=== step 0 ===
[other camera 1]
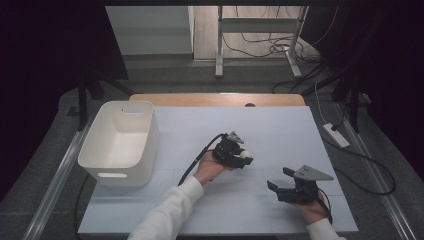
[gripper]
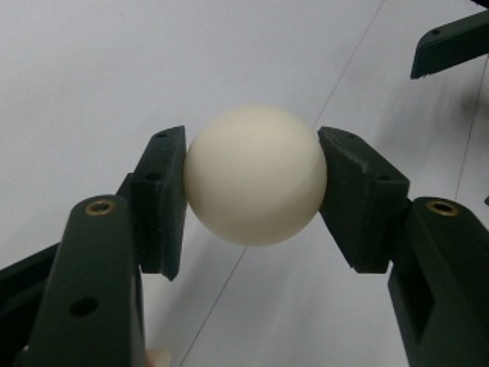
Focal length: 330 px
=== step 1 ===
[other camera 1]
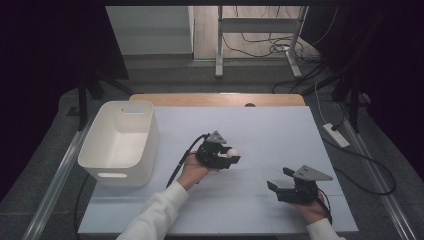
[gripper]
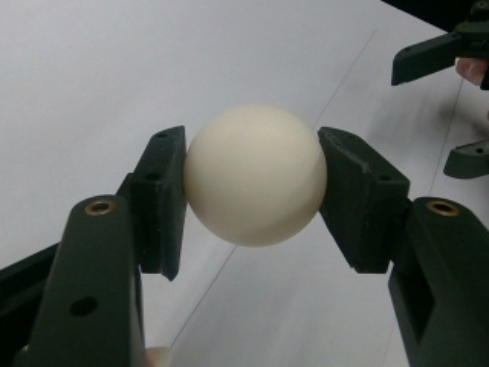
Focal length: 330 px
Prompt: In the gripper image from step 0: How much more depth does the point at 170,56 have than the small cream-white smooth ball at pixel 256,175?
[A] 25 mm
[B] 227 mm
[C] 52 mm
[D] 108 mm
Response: [D] 108 mm

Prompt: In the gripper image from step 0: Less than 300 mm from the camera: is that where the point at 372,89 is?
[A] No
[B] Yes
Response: [B] Yes

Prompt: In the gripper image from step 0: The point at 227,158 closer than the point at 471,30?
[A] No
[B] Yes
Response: [B] Yes

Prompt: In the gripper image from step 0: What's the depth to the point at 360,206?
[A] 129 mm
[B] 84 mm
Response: [B] 84 mm

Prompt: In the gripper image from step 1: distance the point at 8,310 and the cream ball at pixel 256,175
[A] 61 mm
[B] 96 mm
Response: [A] 61 mm

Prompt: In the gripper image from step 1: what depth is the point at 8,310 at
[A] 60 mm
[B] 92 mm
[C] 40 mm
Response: [A] 60 mm

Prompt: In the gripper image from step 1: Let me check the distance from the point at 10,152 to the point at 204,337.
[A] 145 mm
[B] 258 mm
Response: [A] 145 mm

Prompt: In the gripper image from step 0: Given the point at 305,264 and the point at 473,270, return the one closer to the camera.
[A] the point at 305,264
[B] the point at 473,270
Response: [B] the point at 473,270

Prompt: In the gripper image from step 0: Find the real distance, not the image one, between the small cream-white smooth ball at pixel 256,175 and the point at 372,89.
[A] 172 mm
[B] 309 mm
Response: [A] 172 mm

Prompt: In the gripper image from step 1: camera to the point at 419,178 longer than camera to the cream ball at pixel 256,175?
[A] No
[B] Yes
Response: [B] Yes

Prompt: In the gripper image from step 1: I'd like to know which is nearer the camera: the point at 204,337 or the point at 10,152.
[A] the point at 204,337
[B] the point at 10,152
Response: [A] the point at 204,337

